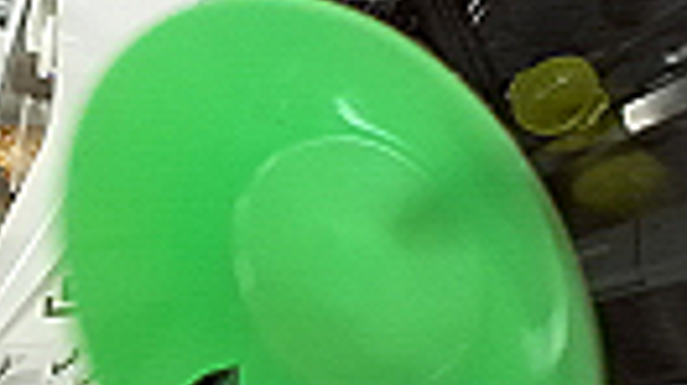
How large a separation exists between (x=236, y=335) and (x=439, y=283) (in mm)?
83

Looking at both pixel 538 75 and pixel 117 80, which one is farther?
pixel 538 75

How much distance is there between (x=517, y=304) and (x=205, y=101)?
0.400ft

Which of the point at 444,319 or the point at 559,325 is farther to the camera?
the point at 444,319

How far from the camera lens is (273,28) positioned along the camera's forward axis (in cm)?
14.7

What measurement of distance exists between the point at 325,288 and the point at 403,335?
35 mm

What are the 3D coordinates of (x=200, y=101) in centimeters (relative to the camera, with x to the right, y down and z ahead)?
(-5.2, -3.3, 16.8)

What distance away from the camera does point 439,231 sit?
16.4 centimetres

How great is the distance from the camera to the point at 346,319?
0.589 ft

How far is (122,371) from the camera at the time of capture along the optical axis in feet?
0.548

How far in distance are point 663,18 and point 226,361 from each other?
79.1 centimetres

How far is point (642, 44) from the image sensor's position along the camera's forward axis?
28.23 inches

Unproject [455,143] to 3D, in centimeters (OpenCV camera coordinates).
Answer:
(3.1, -1.4, 13.5)

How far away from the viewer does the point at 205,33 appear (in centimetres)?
15.4

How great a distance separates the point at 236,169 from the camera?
187mm

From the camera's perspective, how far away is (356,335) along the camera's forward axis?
17.7cm

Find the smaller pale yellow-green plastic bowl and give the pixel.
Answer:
(559, 96)

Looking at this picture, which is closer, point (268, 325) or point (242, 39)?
point (242, 39)
